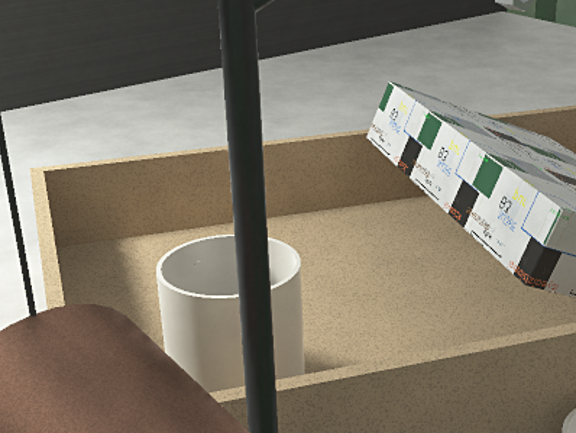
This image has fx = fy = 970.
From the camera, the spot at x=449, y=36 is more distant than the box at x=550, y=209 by 37.7 inches.
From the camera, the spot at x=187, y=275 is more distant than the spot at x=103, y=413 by 14.3 inches.
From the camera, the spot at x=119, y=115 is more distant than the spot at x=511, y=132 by 14.4 inches.
